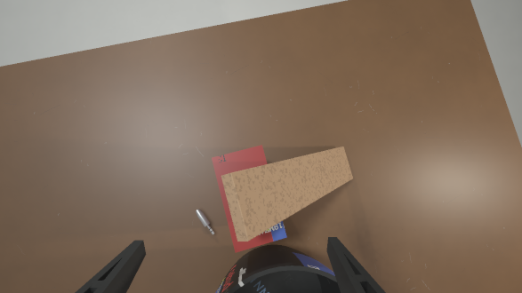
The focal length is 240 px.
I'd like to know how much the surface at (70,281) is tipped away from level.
About 0°.

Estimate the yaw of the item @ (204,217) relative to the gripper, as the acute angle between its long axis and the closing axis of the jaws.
About 55°.

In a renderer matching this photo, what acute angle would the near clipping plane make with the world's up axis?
About 82°.

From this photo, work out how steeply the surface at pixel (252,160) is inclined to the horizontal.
About 0°.

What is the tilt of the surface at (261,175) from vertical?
About 44°.

